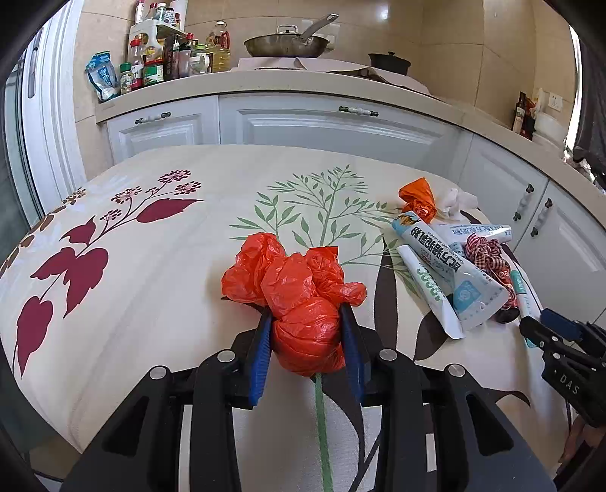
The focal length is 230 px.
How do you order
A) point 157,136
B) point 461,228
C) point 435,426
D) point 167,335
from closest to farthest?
point 435,426, point 167,335, point 461,228, point 157,136

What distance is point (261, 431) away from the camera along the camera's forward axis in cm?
8.9

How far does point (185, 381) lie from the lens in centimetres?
6.6

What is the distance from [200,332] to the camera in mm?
128

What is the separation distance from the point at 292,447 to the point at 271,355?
2.17 inches

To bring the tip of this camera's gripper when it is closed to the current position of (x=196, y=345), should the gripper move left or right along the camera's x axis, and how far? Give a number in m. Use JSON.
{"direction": "left", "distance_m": 0.066}

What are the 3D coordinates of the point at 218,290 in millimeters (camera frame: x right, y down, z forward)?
(-62, 26, 156)

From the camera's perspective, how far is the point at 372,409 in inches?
3.98

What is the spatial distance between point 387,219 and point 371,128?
1.680 ft

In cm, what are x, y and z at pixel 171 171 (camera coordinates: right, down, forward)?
(-23.0, -14.0, 33.0)

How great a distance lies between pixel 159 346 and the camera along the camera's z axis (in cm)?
11.5

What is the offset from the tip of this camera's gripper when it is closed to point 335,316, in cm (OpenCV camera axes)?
(1.3, -0.6, -2.7)

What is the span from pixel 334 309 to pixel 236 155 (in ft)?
1.23

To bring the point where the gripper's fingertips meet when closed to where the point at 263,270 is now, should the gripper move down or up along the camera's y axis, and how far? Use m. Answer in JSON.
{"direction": "up", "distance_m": 0.026}

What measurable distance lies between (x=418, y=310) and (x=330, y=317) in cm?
9.1

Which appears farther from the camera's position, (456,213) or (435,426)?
(456,213)

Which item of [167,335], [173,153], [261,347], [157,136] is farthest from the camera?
[157,136]

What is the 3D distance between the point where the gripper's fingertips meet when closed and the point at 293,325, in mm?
31

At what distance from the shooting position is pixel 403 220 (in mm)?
213

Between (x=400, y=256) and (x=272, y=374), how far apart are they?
0.465ft

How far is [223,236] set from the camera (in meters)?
0.20

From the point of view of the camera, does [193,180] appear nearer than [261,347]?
No

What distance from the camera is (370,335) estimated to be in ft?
0.28

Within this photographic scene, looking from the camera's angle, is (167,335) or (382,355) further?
(167,335)

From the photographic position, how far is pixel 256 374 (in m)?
0.07

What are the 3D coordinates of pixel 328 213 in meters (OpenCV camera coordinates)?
(0.023, -0.043, 0.246)

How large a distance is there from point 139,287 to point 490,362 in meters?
0.27
